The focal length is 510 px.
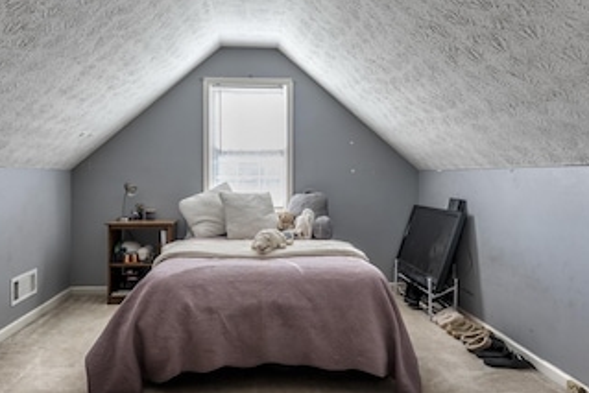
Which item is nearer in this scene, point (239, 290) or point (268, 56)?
point (239, 290)

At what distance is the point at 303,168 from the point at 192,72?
138 centimetres

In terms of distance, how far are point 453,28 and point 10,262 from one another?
3141 mm

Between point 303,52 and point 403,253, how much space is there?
1.97 meters

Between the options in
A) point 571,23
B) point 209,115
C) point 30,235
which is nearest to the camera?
point 571,23

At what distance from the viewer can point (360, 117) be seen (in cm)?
472

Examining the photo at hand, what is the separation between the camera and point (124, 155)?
4.73 metres

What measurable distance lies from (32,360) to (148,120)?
242 centimetres

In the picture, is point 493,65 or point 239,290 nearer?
point 493,65

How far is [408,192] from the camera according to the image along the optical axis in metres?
4.95

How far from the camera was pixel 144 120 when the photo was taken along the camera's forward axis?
15.5 ft

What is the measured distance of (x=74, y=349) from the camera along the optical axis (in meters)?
3.21

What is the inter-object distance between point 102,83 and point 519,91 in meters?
2.41

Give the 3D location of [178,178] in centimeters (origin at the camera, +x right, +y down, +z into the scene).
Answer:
(-109, -18, 477)

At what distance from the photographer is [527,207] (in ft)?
10.1

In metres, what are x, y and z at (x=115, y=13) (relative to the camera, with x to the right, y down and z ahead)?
(-0.86, -0.88, 2.42)

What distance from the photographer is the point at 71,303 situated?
14.4 ft

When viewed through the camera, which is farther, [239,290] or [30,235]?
[30,235]

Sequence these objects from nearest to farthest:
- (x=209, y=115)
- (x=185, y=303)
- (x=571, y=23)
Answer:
1. (x=571, y=23)
2. (x=185, y=303)
3. (x=209, y=115)

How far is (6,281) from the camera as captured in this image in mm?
3412

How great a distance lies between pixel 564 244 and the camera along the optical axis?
2707mm

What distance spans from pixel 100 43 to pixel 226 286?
1413 millimetres

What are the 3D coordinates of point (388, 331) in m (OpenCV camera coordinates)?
(0.47, 0.68, 2.61)
